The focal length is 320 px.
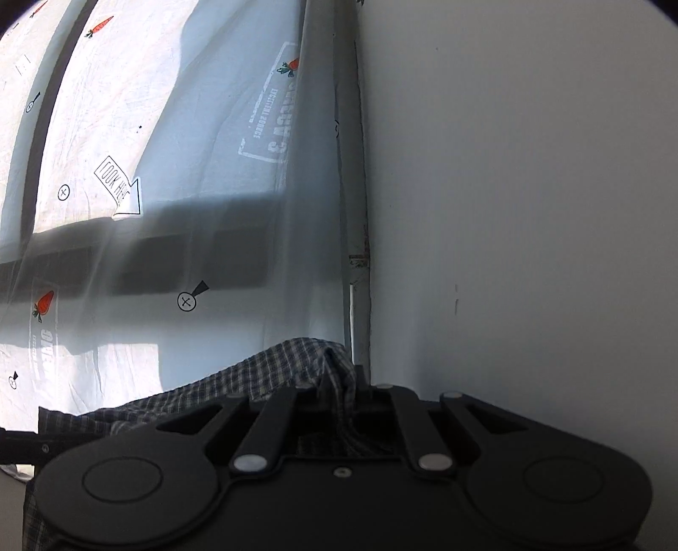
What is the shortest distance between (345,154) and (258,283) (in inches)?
7.44

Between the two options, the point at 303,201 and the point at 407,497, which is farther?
the point at 303,201

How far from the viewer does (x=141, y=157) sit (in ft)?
1.090

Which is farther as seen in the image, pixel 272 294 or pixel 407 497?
pixel 272 294

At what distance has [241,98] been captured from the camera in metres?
0.345

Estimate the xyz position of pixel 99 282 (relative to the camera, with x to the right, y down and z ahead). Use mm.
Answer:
(-339, -17, 336)

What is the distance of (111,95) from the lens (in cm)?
31.6

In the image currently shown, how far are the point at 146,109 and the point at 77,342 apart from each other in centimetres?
35.5

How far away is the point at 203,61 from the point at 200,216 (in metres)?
0.249

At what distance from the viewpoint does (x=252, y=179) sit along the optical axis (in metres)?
0.355

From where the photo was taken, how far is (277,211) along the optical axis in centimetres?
36.0

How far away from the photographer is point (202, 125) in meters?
0.341

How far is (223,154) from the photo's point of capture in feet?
1.141

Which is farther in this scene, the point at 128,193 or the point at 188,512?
the point at 128,193

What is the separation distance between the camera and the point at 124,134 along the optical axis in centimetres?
32.6

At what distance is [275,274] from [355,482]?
33.2 centimetres

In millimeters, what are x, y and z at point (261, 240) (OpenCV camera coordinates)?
(-101, -65, 361)

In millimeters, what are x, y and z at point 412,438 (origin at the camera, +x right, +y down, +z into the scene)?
(15, 33, 66)

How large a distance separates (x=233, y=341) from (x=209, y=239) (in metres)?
0.129

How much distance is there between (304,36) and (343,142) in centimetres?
18.2

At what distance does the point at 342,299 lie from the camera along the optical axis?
1.239ft
